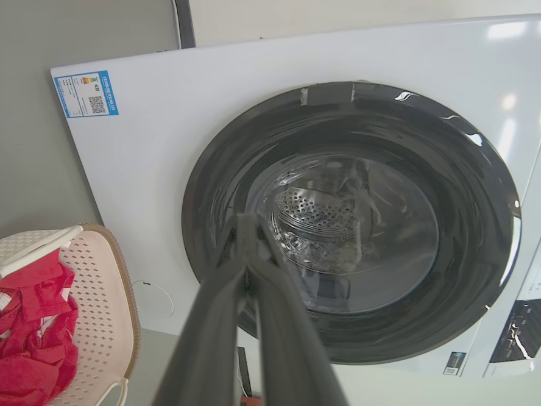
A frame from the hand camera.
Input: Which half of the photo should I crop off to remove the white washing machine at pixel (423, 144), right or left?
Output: Right.
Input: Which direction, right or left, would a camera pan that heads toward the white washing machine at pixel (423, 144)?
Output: Right.
